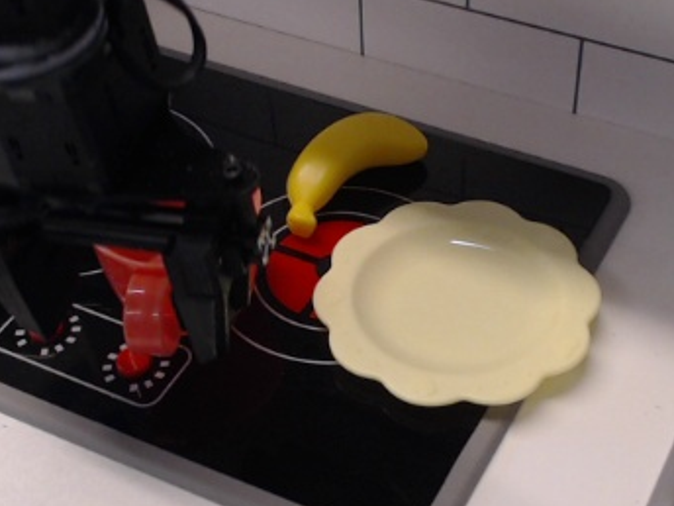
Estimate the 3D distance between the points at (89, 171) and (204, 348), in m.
0.068
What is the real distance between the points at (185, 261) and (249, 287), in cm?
4.3
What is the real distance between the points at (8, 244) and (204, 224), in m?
0.064
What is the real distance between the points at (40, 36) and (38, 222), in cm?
7.5
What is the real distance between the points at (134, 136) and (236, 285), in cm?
5.9
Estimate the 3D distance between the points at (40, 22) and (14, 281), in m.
0.098
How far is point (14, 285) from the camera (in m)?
0.349
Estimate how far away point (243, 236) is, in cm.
32.3
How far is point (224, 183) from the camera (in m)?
0.311
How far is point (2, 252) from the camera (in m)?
0.339
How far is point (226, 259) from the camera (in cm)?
32.8
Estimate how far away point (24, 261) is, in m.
0.351
